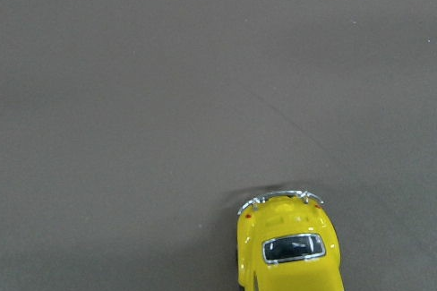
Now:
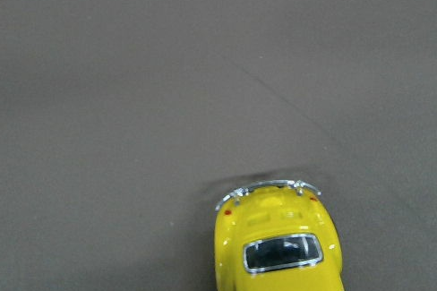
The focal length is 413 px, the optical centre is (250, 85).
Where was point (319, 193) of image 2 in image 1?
[321, 202]
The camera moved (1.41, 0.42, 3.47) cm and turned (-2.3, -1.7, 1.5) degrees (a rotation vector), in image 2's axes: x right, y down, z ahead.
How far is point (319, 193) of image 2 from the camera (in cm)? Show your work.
Match in image 1: (321, 202)
Lens distortion: small
Corrected for the turn = (321, 202) rotated by (2.3, 1.7, -1.5) degrees = (336, 183)
Disparity in x = 336 - 319 = 17 px
Pixels from centre = 336 - 250 = 86 px
Depth = (focal length * move right - pixels from centre * move ahead) / disparity = (413 * 1.41 - 86 * 3.47) / 17 = (582.33 - 298.42) / 17 = 283.91 / 17 = 16.7 cm
